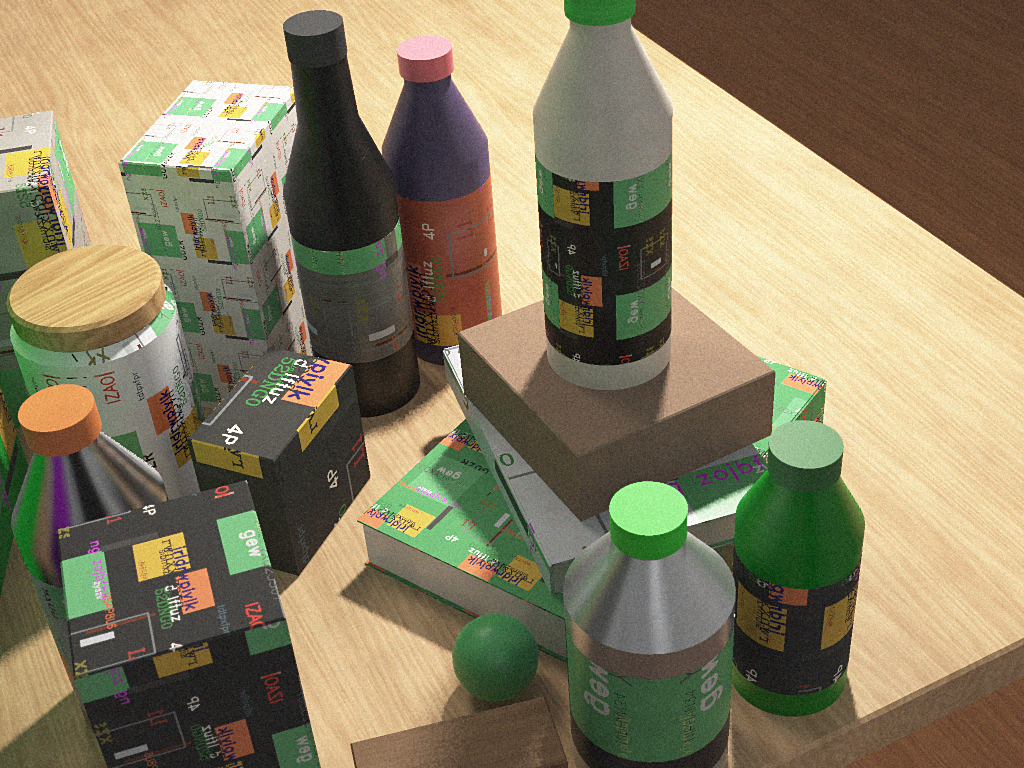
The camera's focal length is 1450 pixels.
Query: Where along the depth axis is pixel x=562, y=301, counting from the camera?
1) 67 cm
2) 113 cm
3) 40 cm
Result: 1
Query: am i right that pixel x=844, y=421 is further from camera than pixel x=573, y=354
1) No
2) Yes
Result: 2
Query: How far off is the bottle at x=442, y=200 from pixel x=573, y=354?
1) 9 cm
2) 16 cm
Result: 2
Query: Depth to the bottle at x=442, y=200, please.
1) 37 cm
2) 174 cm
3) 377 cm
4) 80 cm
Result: 4
